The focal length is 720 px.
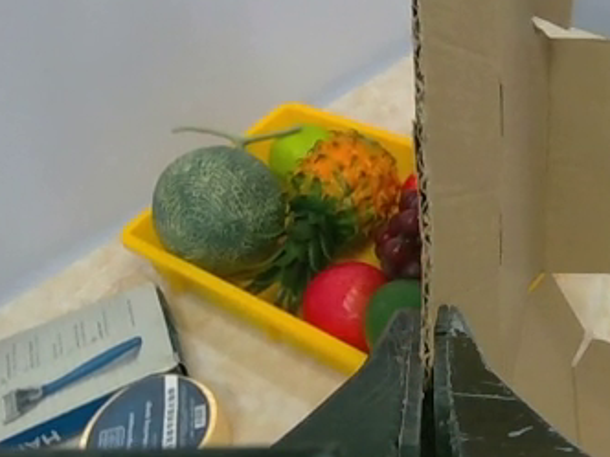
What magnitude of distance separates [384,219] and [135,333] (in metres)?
0.24

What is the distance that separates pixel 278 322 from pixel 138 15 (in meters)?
0.35

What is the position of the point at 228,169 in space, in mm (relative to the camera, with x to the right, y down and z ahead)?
(-65, -52, 653)

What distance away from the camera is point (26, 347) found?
67.1 cm

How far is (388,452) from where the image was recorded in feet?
0.25

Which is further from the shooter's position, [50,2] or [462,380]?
[50,2]

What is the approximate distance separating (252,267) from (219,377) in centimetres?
10.6

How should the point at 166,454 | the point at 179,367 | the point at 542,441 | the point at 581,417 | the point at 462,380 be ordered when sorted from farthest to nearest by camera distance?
the point at 179,367 > the point at 581,417 > the point at 462,380 > the point at 542,441 > the point at 166,454

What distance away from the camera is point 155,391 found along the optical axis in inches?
23.27

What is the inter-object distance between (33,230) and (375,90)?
425mm

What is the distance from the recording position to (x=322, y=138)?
29.29 inches

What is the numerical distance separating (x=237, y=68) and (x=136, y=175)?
0.532ft

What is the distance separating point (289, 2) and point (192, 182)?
0.30 m

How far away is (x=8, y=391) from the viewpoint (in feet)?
2.10

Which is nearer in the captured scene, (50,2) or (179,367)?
(179,367)

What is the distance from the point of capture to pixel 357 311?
559mm

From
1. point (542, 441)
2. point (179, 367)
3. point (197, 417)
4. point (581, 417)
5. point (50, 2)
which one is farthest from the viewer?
point (50, 2)

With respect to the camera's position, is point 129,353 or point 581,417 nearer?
point 581,417

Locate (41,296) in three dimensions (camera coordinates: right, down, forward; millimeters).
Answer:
(-260, 69, 771)

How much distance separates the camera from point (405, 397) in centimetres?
9.5

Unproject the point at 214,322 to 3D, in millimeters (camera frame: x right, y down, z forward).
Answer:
(-81, 87, 686)

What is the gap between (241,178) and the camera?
0.65 metres

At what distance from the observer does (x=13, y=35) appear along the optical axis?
683 millimetres
